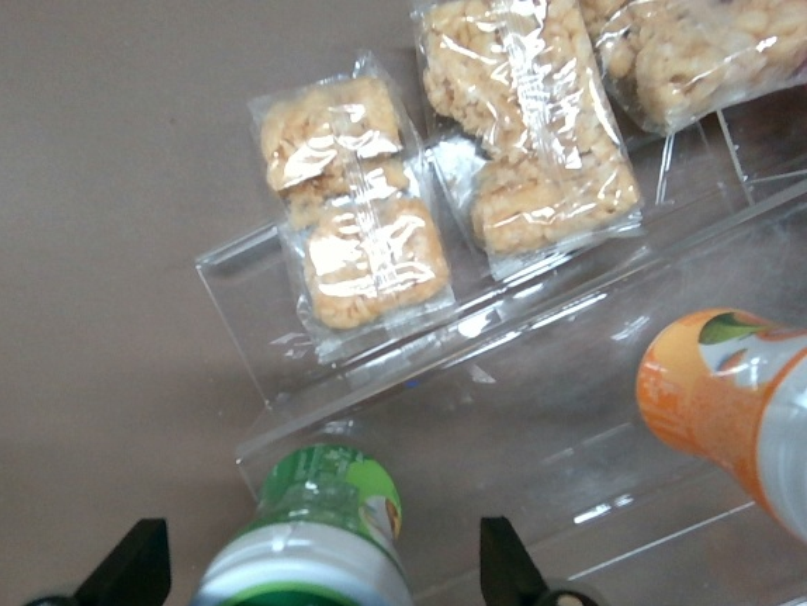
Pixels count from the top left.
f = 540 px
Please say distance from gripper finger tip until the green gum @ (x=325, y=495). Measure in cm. Around 1.0 cm
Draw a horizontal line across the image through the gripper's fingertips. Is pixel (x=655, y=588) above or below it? Below
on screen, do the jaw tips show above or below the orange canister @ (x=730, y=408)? Below
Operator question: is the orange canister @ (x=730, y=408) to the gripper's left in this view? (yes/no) No
